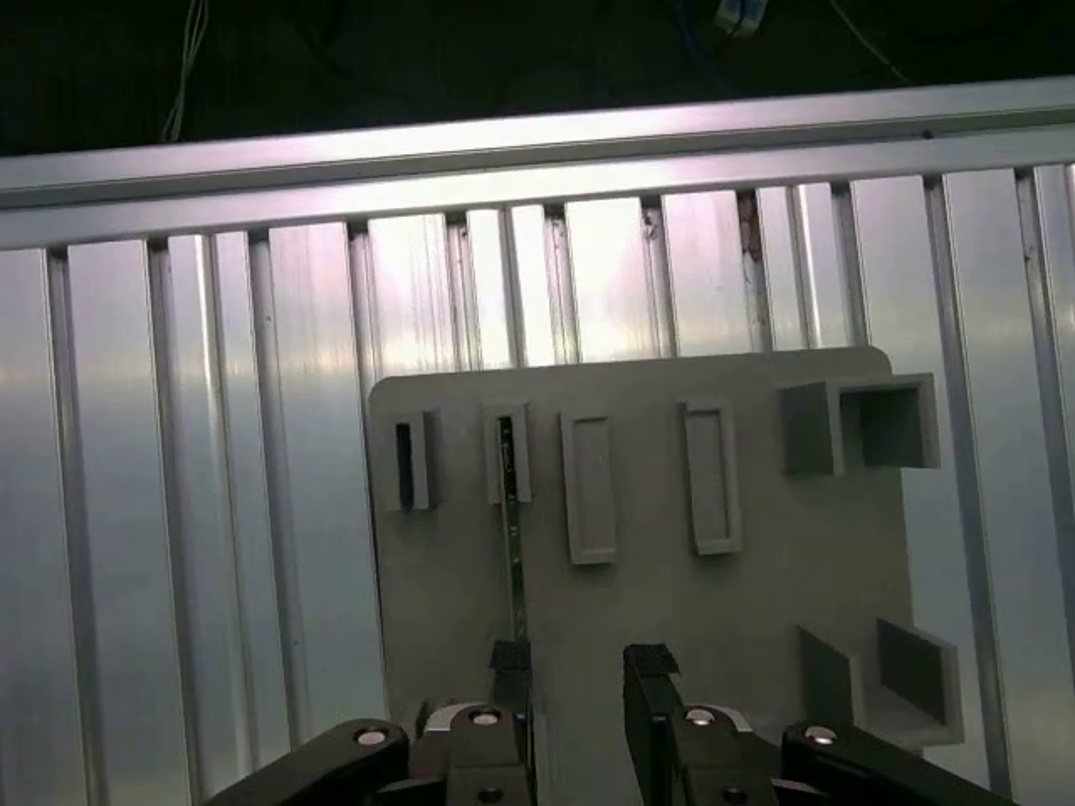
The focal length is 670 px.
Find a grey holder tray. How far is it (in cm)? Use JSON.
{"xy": [711, 502], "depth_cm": 25.0}
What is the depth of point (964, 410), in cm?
27.2
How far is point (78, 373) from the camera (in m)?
0.261
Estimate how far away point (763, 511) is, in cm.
25.9
